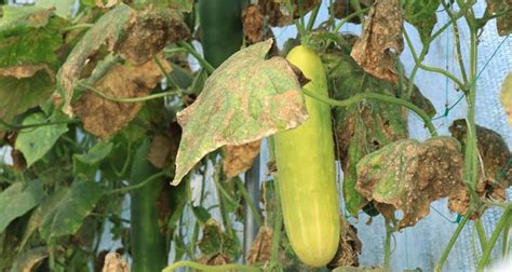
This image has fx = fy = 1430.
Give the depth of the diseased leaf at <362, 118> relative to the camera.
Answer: ~5.7 feet
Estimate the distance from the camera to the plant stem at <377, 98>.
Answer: ~5.2 feet
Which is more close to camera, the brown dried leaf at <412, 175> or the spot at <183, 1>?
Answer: the brown dried leaf at <412, 175>
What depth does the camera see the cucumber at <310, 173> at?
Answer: ~5.2 feet
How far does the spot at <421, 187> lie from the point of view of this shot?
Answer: ~5.0 feet
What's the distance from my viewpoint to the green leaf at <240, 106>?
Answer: ~4.5 feet
